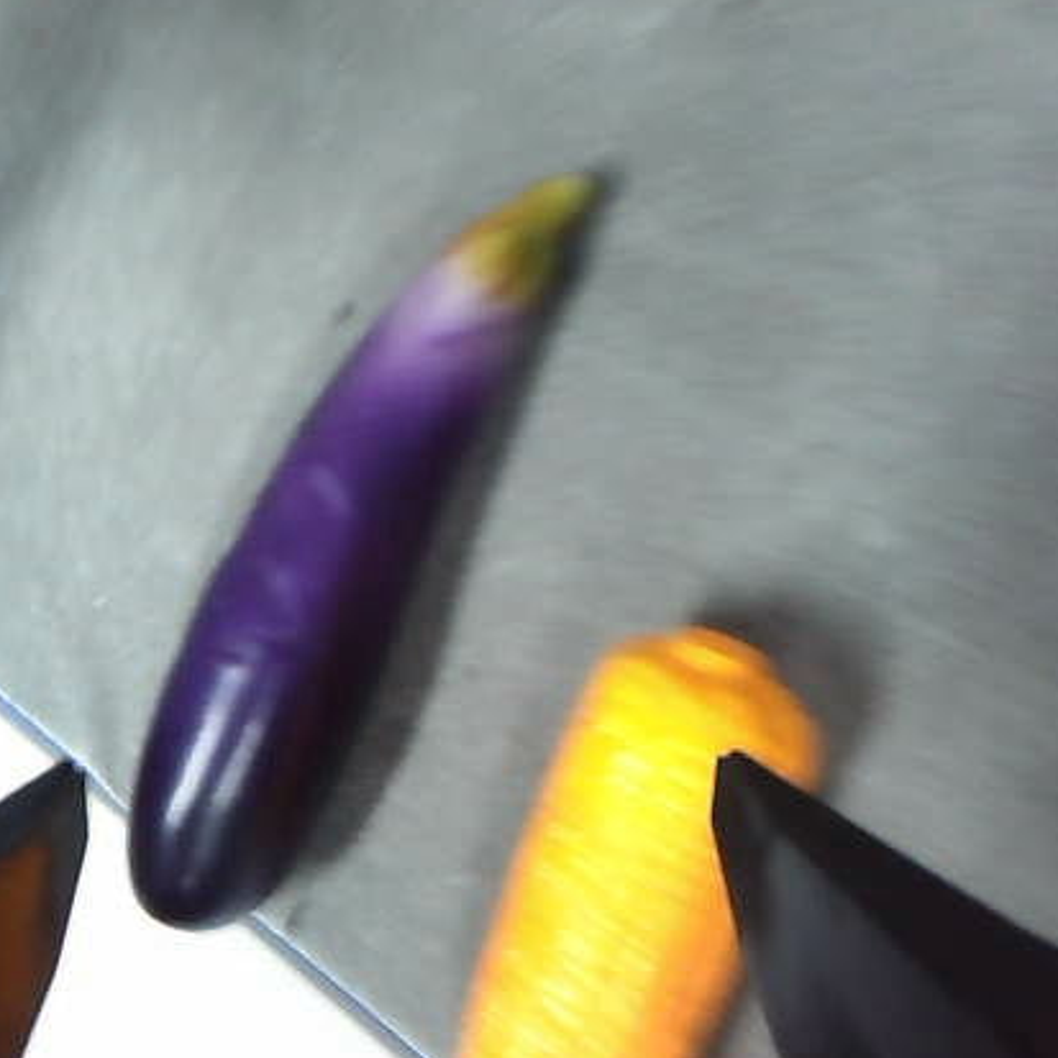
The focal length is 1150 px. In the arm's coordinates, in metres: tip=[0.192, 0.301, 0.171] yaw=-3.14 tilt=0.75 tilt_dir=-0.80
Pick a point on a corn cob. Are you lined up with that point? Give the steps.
Corn cob: at (623, 892)
Spot straight below the gripper: (771, 742)
Gap right in the image ≈ -0.018 m
Gap up in the image ≈ -0.027 m
Image right, in the arm's axes = (cos(yaw), sin(yaw)) = (cos(-3.14), sin(-3.14)) = (-1.000, -0.002)
Image up, in the arm's axes = (-sin(yaw), cos(yaw)) = (0.002, -1.000)
Move = gap right * image right + gap up * image up = -0.018 * (-1.000, -0.002) + (-0.027) * (0.002, -1.000) = (0.018, 0.027) m
Goal = tip + move = (0.192, 0.301) + (0.018, 0.027) = (0.210, 0.328) m
Distance to move = sqrt(0.018^2 + 0.027^2) = 0.032 m
Lined up (within 0.02 m)? 0.032 >= 0.02, so no
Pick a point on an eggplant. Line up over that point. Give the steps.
Eggplant: at (331, 559)
Spot straight below the gripper: (771, 742)
Gap right in the image ≈ -0.084 m
Gap up in the image ≈ 0.038 m
Image right, in the arm's axes = (cos(yaw), sin(yaw)) = (cos(-3.14), sin(-3.14)) = (-1.000, -0.002)
Image up, in the arm's axes = (-sin(yaw), cos(yaw)) = (0.002, -1.000)
Move = gap right * image right + gap up * image up = -0.084 * (-1.000, -0.002) + 0.038 * (0.002, -1.000) = (0.084, -0.038) m
Goal = tip + move = (0.192, 0.301) + (0.084, -0.038) = (0.276, 0.263) m
Distance to move = sqrt(0.084^2 + (-0.038)^2) = 0.092 m
Lined up to begin with (within 0.02 m)? 0.092 >= 0.02, so no
